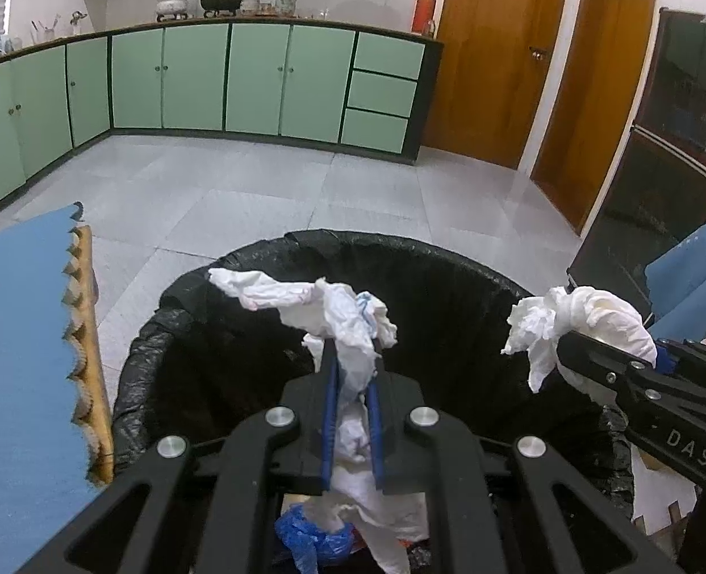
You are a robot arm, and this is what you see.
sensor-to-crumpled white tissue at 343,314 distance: 0.1 meters
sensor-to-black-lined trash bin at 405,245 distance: 0.3 meters
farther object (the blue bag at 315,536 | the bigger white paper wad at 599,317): the blue bag
